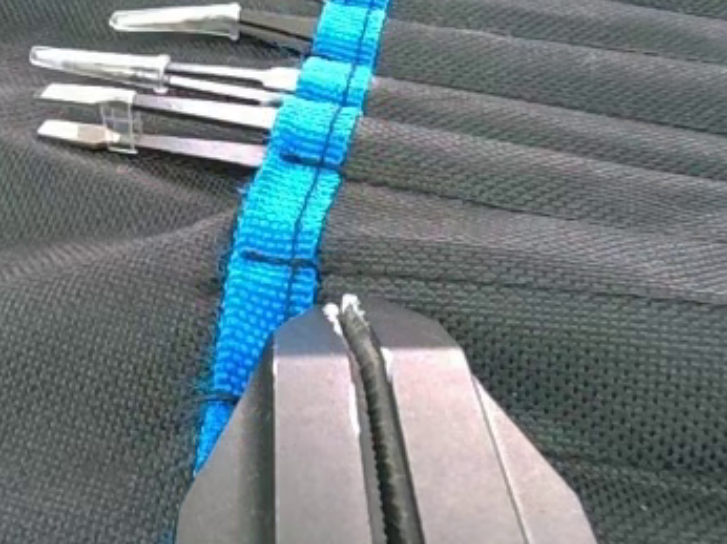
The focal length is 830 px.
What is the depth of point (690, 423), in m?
0.092
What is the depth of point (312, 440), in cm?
6.2
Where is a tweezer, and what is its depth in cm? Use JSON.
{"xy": [232, 22], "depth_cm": 16.1}
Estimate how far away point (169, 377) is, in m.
0.106
